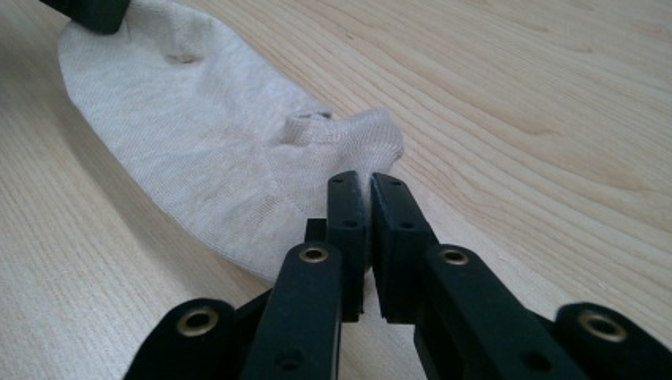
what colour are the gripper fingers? the gripper fingers are black.
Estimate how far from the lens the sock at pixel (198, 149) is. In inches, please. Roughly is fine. 6 inches
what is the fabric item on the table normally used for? wearing on a foot
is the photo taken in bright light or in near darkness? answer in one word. bright
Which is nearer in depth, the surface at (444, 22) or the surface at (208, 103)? The surface at (208, 103)
